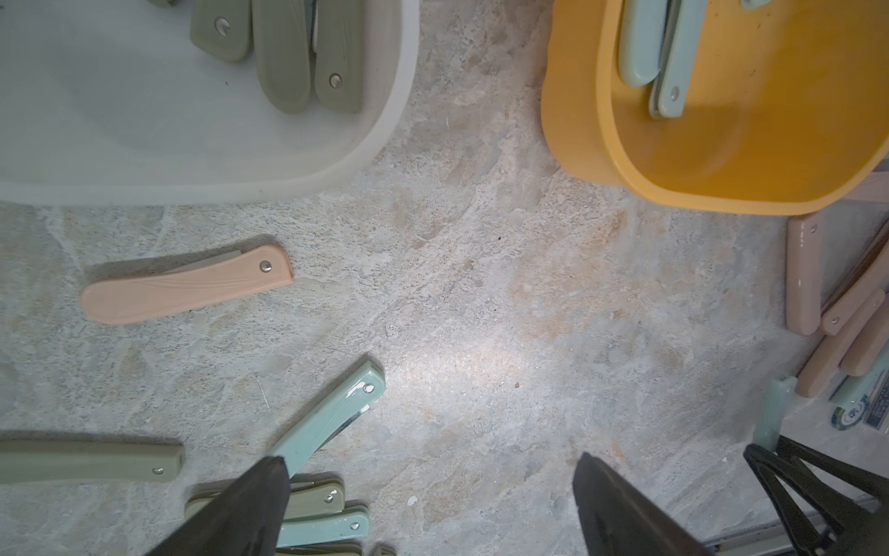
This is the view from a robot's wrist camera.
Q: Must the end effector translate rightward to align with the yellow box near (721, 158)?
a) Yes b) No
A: a
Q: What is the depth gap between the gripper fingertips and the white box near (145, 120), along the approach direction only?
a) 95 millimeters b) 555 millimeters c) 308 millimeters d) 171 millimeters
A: a
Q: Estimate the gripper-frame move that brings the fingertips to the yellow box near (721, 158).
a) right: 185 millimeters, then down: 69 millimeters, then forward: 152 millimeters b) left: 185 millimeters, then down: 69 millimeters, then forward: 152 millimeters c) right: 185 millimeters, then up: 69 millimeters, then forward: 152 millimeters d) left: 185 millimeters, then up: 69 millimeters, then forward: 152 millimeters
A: c
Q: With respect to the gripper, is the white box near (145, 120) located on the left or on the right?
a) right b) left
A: b
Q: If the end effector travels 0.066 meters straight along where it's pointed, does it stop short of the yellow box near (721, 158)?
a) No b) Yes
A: b
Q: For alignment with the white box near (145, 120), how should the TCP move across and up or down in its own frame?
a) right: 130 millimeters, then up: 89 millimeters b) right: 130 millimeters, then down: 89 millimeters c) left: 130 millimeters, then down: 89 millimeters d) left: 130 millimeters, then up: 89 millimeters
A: d
